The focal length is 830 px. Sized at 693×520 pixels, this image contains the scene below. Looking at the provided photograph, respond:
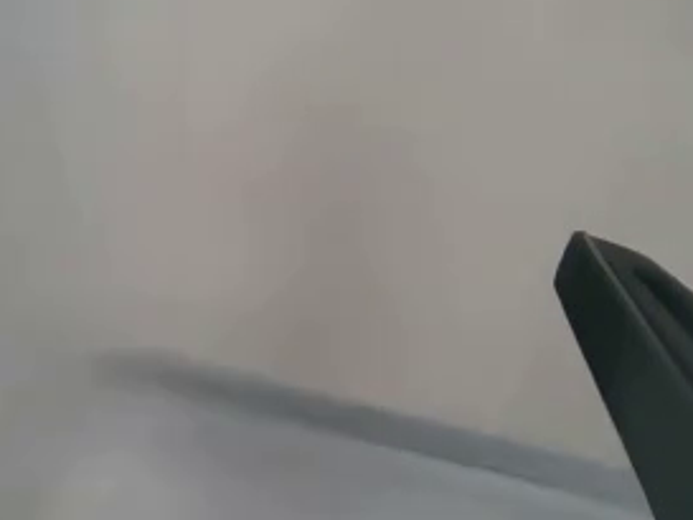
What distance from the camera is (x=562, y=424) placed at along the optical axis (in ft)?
2.62

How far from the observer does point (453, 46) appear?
594 mm

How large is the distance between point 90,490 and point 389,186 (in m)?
0.43

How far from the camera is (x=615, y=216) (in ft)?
2.17

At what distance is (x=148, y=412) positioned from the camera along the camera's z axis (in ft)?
2.90

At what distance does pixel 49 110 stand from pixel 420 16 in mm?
277

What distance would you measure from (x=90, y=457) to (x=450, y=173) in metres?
0.46

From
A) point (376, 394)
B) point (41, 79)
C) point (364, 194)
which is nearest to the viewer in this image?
point (41, 79)

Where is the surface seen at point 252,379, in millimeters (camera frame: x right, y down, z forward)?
(-97, 119, 819)

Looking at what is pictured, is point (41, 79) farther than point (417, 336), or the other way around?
point (417, 336)

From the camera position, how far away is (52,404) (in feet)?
2.34

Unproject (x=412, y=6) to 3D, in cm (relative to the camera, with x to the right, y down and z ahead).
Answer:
(4.0, -17.0, 57.9)

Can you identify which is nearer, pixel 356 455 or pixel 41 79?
pixel 41 79

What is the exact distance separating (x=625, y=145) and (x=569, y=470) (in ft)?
1.37

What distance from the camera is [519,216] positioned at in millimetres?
671

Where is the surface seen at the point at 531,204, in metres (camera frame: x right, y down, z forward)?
(0.135, -0.042, 0.661)

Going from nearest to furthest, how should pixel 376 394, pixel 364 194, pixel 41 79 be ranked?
pixel 41 79 < pixel 364 194 < pixel 376 394

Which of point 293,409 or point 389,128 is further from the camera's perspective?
point 293,409

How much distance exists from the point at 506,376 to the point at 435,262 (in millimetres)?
141

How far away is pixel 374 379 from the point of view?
2.614 ft

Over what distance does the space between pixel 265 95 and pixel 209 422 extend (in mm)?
411

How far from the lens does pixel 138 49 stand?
24.34 inches

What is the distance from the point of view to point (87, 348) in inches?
30.08
